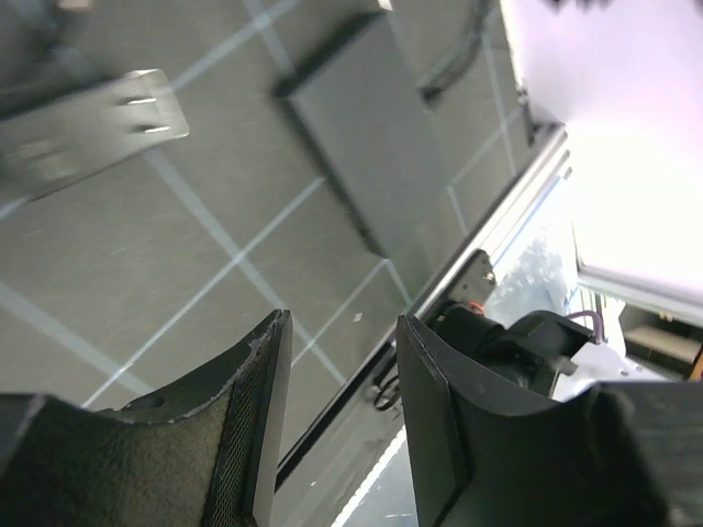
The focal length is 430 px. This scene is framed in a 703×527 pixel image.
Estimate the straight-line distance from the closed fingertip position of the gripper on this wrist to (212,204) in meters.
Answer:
0.164

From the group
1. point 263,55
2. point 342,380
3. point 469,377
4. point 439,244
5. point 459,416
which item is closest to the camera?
point 459,416

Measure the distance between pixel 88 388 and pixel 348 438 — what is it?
25.7 cm

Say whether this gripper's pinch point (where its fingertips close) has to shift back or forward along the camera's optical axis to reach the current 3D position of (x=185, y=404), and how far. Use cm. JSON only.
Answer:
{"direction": "back", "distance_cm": 7.7}

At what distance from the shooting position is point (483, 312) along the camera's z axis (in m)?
0.547

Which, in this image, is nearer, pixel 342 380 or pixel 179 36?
pixel 179 36

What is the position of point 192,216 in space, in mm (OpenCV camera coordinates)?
(-101, -31, 271)

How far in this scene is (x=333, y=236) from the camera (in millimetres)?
352

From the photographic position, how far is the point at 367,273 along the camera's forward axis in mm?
391

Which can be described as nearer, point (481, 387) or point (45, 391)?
point (481, 387)

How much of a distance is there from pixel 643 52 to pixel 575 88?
81 mm

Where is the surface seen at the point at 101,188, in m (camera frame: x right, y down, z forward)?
(-0.137, -0.042, 0.233)

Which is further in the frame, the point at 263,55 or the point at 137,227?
the point at 263,55

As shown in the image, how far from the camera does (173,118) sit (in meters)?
0.204

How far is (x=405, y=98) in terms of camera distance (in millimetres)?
328

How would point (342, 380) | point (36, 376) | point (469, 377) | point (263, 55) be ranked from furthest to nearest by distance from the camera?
point (342, 380)
point (263, 55)
point (36, 376)
point (469, 377)

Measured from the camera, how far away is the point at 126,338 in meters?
0.264

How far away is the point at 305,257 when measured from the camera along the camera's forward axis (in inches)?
13.37

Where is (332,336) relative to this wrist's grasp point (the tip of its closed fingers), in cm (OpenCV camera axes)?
(-1.5, 4.5, 23.5)

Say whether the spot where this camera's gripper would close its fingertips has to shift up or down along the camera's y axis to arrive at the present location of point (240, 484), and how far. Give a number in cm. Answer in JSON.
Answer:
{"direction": "down", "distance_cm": 2.2}

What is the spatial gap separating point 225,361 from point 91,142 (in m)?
0.144

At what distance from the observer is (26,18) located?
195 mm

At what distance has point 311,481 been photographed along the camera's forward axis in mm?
416

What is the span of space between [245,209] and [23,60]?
0.447ft

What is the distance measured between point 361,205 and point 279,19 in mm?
136

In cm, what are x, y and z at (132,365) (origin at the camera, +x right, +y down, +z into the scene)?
(-13.9, 6.3, 27.1)

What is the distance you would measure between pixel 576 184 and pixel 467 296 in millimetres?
272
